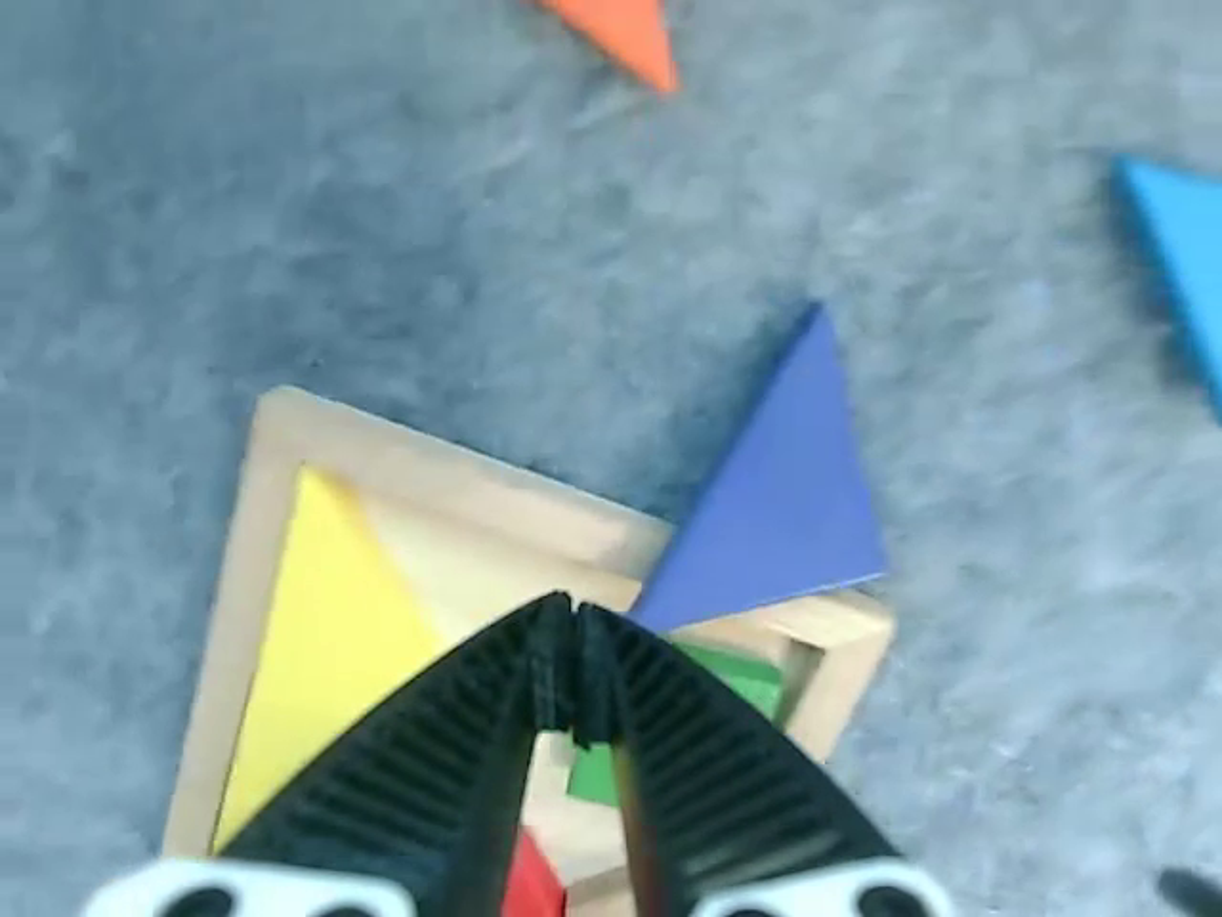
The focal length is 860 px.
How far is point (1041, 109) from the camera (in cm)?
13.6
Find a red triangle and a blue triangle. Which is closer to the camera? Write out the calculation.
Red triangle: at (625, 27), depth ≈ 12.9 cm
Blue triangle: at (783, 526), depth ≈ 15.1 cm
Depths: 12.9 < 15.1
Closer: red triangle
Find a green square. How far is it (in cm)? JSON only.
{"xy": [753, 679], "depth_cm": 16.1}
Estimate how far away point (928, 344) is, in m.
0.15
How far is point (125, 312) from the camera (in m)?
0.16
